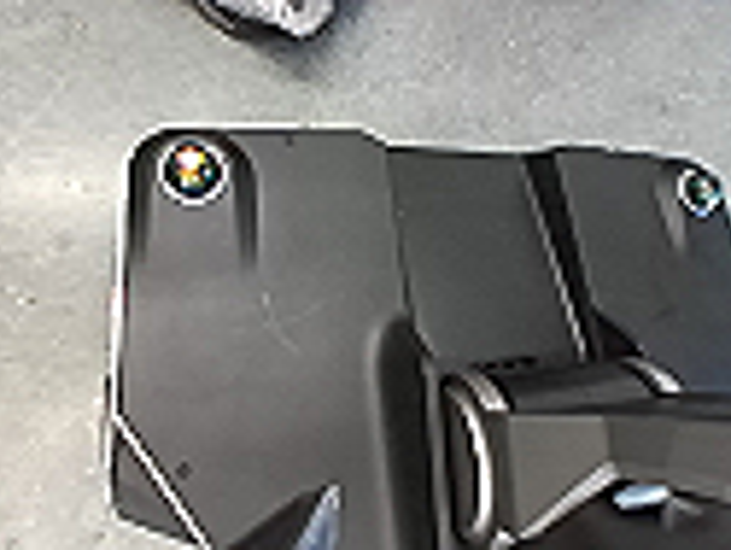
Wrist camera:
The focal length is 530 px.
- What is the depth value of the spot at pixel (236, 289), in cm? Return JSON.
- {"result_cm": 44.1}
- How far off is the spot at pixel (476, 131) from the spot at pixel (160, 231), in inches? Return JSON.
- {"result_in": 23.6}
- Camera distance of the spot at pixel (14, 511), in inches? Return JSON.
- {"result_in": 25.5}
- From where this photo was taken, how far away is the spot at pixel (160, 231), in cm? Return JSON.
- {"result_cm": 43.9}
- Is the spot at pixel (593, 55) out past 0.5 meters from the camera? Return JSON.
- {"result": true}
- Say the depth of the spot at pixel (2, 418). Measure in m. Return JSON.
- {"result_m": 0.660}
